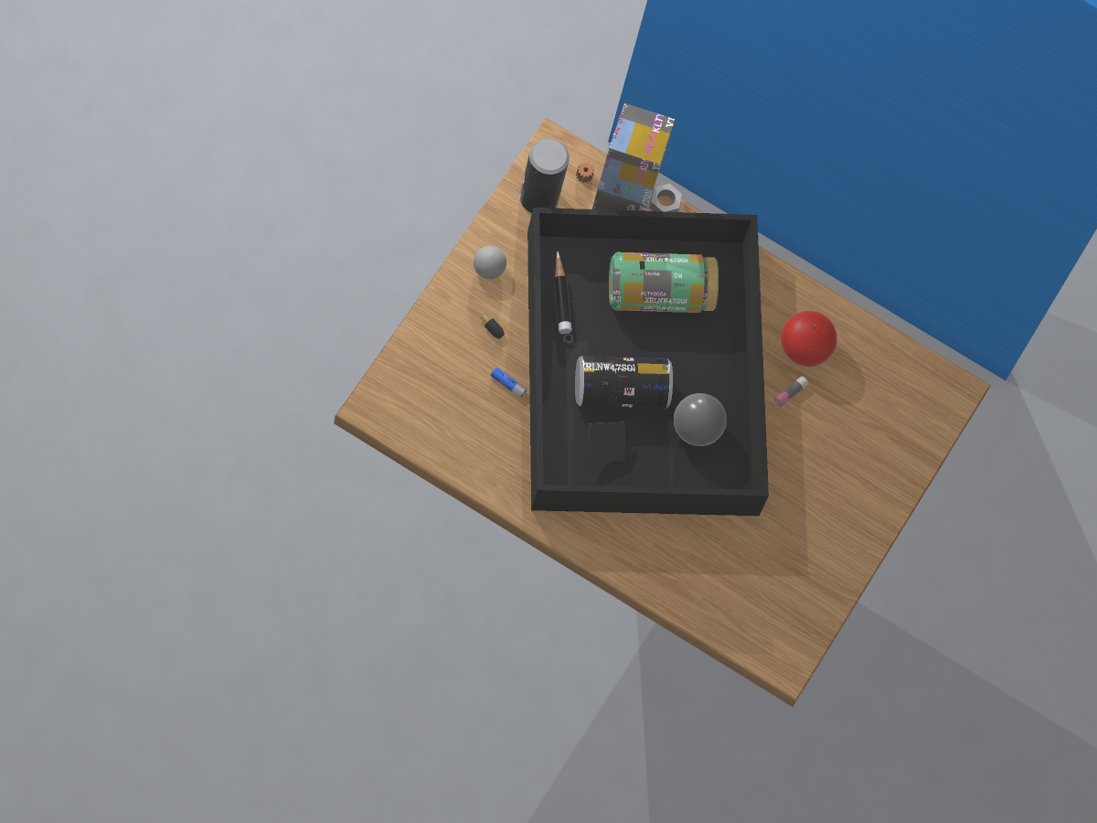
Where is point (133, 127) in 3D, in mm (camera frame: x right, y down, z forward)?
(-642, -440, 5383)

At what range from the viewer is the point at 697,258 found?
15.092 feet

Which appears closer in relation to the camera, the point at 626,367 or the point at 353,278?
the point at 626,367

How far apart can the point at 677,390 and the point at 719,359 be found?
0.07 metres

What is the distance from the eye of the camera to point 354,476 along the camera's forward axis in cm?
520.6

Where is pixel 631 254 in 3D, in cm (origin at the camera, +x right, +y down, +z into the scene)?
(10.9, -20.7, 459.5)

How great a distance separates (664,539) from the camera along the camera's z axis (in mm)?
4524

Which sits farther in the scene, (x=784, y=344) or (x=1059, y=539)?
(x=1059, y=539)

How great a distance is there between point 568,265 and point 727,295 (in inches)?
8.56

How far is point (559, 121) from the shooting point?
5467 millimetres

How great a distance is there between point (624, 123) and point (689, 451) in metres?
0.44

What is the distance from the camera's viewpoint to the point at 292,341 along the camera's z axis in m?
5.28

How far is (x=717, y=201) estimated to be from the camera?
5424mm

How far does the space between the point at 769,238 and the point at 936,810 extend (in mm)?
942

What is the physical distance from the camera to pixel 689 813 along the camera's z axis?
5.07 metres

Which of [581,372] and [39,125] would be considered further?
[39,125]

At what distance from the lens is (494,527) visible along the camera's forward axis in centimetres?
520.0
